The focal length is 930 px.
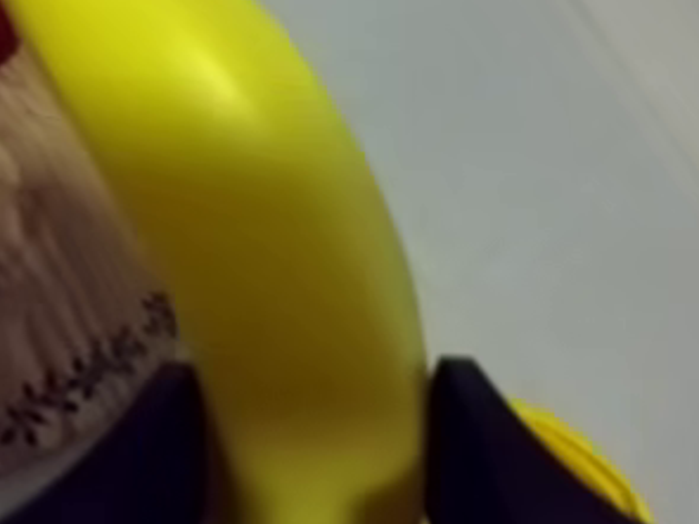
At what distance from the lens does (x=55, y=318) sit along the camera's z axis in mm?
388

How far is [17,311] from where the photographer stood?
1.258 feet

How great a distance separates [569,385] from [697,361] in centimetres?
9.6

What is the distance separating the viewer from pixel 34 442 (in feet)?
1.22

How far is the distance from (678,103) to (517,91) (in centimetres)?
11.1

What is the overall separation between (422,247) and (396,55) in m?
0.10

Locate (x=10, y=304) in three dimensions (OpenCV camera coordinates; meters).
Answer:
(-0.148, 0.019, 0.383)

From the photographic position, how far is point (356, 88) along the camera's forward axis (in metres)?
0.47

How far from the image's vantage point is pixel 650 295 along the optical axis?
0.52 meters

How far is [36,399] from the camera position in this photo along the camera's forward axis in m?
0.38

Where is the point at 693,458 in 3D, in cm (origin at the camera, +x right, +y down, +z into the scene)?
(20.1, 11.7, 50.7)

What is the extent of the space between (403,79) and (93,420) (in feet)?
0.78

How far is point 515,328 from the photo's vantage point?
478 millimetres

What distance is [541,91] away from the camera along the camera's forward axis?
20.12 inches
